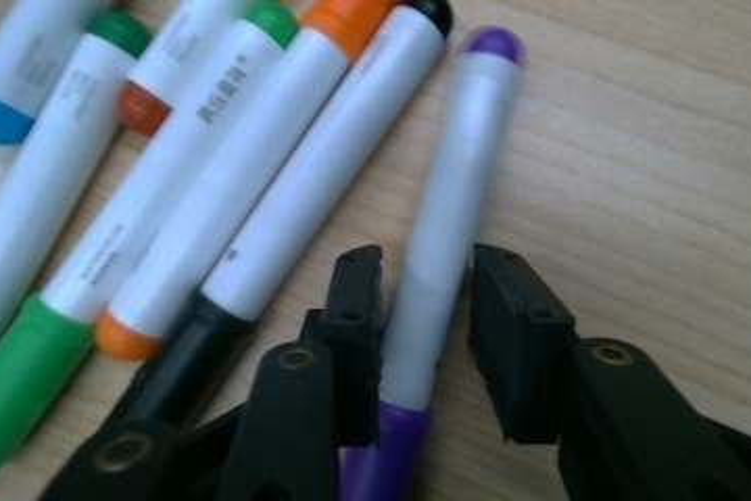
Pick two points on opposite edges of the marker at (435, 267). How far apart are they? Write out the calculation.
Physical size ~ 1.3 cm
Endpoints: (405, 259), (461, 275)
Size in the image = sqrt((461 - 405)**2 + (275 - 259)**2) = 58 px
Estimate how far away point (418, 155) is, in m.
0.12
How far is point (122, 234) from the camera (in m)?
0.10
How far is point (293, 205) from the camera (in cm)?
10.4
